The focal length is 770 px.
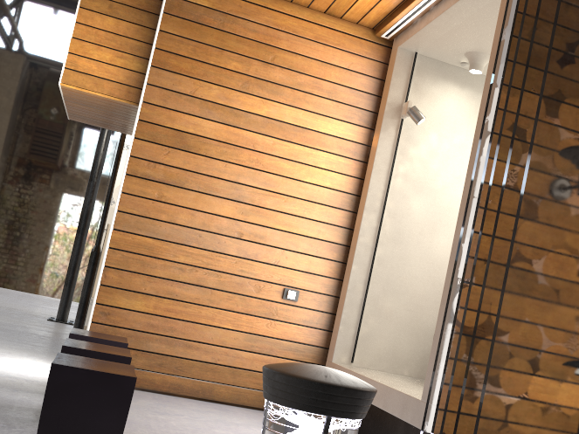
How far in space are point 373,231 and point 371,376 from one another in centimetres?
125

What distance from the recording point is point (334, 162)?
598 centimetres

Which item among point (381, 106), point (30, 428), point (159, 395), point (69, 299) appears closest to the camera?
point (30, 428)

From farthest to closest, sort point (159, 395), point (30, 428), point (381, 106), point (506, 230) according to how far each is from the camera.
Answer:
point (381, 106)
point (159, 395)
point (30, 428)
point (506, 230)

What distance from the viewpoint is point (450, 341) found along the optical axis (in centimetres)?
152

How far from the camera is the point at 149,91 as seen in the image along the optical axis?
571 centimetres

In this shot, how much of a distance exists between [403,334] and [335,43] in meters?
2.31

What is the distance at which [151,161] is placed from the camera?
5699 millimetres

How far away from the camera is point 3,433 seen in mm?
3505

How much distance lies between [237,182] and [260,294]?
33.5 inches

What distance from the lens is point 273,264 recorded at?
5.83m

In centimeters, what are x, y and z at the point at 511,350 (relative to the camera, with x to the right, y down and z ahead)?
(40, 24, 135)

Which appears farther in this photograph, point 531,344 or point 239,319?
point 239,319

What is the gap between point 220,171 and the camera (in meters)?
5.78

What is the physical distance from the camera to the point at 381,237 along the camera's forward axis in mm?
5843

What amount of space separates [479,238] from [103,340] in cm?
359

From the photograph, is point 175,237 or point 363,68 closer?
point 175,237

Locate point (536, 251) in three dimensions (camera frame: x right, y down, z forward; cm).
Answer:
(45, 6, 137)

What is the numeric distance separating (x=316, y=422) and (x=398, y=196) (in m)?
4.36

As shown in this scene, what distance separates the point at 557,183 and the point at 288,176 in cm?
454

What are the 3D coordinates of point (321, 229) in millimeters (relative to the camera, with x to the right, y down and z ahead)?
(249, 94, 5932)

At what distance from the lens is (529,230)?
1370 mm

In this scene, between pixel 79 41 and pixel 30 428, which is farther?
pixel 79 41
